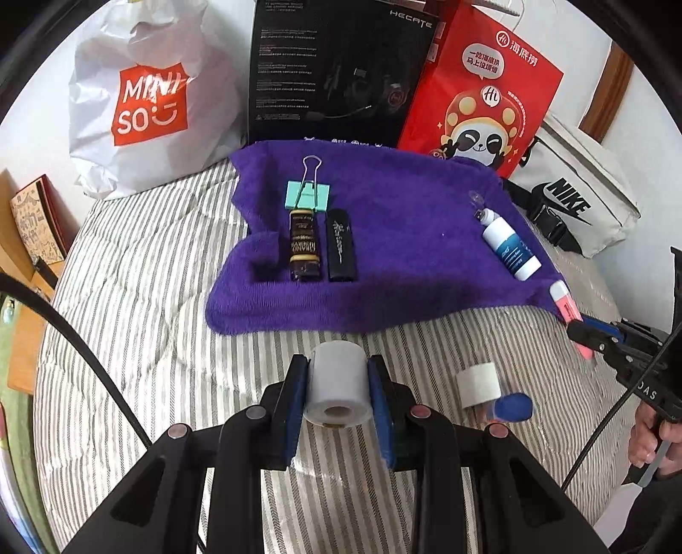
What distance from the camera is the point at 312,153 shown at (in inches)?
10.65

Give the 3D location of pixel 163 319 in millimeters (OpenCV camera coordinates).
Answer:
(-137, 19, 174)

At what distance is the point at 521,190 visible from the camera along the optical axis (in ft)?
1.17

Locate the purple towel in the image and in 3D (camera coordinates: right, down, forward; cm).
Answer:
[405,238], at (6.9, -5.7, 25.0)

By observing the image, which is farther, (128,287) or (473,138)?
(473,138)

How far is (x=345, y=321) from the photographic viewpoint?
18.3 cm

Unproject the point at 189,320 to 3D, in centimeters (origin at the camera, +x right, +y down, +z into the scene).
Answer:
(-11.3, 1.9, 17.7)

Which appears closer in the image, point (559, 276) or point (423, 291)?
point (423, 291)

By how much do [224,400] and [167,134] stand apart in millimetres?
253

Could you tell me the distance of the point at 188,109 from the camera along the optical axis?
0.571 feet

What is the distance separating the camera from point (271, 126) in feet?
0.90

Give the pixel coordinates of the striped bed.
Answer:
[149, 298]

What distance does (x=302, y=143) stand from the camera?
265 mm

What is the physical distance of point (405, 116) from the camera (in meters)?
0.28

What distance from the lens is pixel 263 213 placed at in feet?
0.65

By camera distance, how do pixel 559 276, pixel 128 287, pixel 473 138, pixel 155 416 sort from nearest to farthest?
1. pixel 155 416
2. pixel 128 287
3. pixel 559 276
4. pixel 473 138

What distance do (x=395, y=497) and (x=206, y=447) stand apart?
13.5 centimetres

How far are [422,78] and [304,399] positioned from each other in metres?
0.36

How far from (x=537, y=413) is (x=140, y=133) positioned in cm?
47.0

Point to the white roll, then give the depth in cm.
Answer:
(338, 385), 9.9 cm
